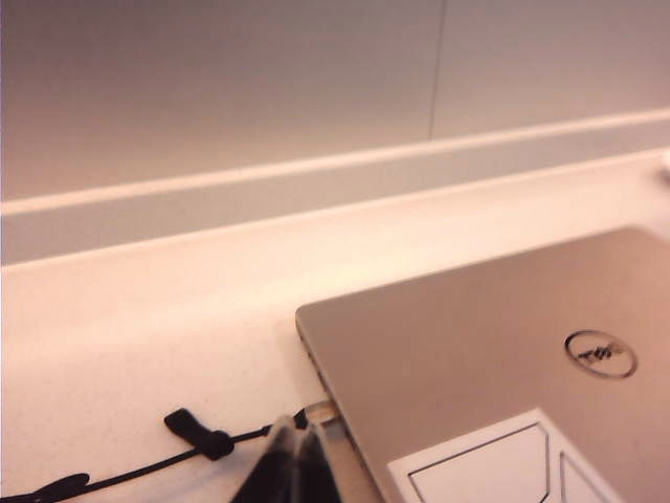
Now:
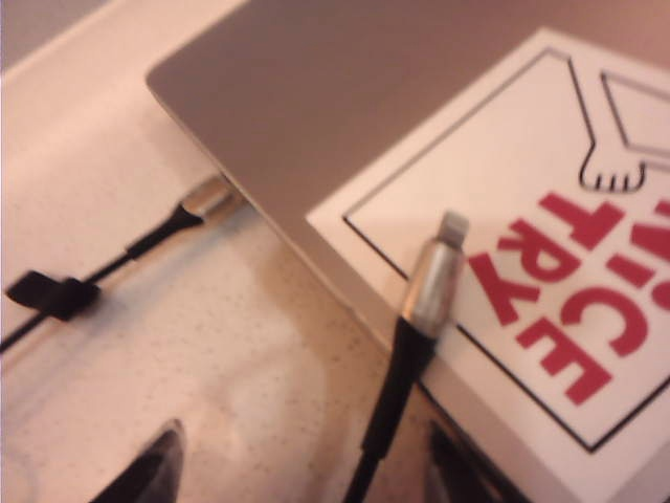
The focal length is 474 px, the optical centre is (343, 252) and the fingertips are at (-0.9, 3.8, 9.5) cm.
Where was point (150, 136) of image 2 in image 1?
[278, 342]
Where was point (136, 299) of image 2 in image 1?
[251, 459]
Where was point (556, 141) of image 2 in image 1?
[529, 482]
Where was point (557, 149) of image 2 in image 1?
[528, 487]
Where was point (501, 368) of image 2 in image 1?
out of view
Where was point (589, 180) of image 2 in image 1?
out of view
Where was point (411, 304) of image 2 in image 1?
out of view
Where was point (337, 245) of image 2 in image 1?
[402, 492]
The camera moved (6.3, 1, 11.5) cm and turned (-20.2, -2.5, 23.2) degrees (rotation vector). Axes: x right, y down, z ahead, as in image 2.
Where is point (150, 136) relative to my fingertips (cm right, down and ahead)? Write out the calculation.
In image 1: (278, 342)
Lens distortion: small
Without the rotation = (278, 342) rotated by (20.2, 2.5, -23.2) degrees = (306, 192)
Disparity in x = 306 - 150 = 156 px
Pixels from centre = 306 - 343 = -37 px
Depth = (focal length * move right - pixels from centre * move ahead) / disparity = (474 * 6.3 - (-37) * 11.5) / 156 = (2986.2 - (-425.5)) / 156 = 3411.7 / 156 = 21.9 cm
Right of the camera = (x - centre x) * depth / focal length = (150 - 343) * 21.9 / 474 = -8.9 cm
Down from the camera = (y - centre y) * depth / focal length = (136 - 252) * 21.9 / 474 = -5.4 cm
Offset = (right, down, depth) - fingertips = (-8.9, -5.4, 21.9) - (-0.9, 3.8, 9.5) = (-8.0, -9.2, 12.4) cm
Would the fingertips close on that exact spot? no
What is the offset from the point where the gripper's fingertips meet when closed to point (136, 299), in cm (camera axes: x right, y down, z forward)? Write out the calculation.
In image 1: (251, 459)
Lens distortion: small
Without the rotation = (251, 459) rotated by (20.2, 2.5, -23.2) degrees = (328, 297)
Disparity in x = 328 - 136 = 192 px
Pixels from centre = 328 - 343 = -15 px
Depth = (focal length * move right - pixels from centre * move ahead) / disparity = (474 * 6.3 - (-15) * 11.5) / 192 = (2986.2 - (-172.5)) / 192 = 3158.7 / 192 = 16.5 cm
Right of the camera = (x - centre x) * depth / focal length = (136 - 343) * 16.5 / 474 = -7.2 cm
Down from the camera = (y - centre y) * depth / focal length = (299 - 252) * 16.5 / 474 = 1.6 cm
Offset = (right, down, depth) - fingertips = (-7.2, 1.6, 16.5) - (-0.9, 3.8, 9.5) = (-6.3, -2.2, 7.0) cm
Would the fingertips close on that exact spot? no
